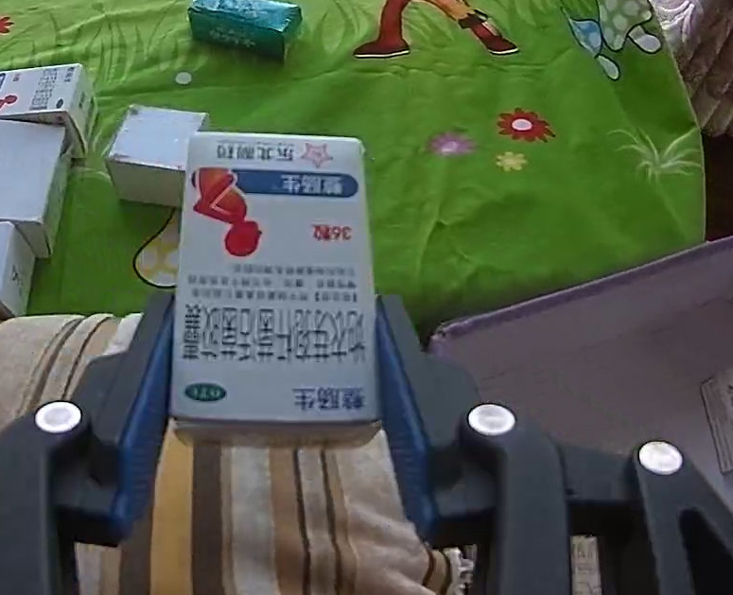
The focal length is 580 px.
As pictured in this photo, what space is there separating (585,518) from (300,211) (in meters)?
0.08

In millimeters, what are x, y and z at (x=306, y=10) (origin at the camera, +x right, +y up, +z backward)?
(-39, 201, -374)

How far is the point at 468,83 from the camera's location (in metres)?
0.35

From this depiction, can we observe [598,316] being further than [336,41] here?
No

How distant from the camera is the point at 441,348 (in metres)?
0.27

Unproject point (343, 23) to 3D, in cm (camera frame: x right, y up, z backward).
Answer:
(-1.3, 18.8, -37.1)

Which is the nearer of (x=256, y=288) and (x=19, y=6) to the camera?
(x=256, y=288)

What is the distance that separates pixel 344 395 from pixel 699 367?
0.38 meters

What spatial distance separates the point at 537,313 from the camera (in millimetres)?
286

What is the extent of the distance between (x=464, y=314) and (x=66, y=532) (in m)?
0.24

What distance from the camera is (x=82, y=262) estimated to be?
0.891 feet

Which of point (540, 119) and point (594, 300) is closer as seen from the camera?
point (594, 300)

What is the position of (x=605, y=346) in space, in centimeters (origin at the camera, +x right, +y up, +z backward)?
(16.3, -4.0, -37.6)

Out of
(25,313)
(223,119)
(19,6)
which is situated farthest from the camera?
(19,6)

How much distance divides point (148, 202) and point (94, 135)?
6.5 cm

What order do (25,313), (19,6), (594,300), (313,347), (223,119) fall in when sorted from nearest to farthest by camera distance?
(313,347) → (25,313) → (594,300) → (223,119) → (19,6)

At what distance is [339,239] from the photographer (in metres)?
0.12

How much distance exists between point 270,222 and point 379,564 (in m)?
0.10

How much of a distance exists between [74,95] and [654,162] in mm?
350

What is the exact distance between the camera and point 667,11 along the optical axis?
2.896 ft

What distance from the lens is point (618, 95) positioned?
1.144 feet

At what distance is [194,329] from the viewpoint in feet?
0.35

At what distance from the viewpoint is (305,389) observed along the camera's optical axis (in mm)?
109
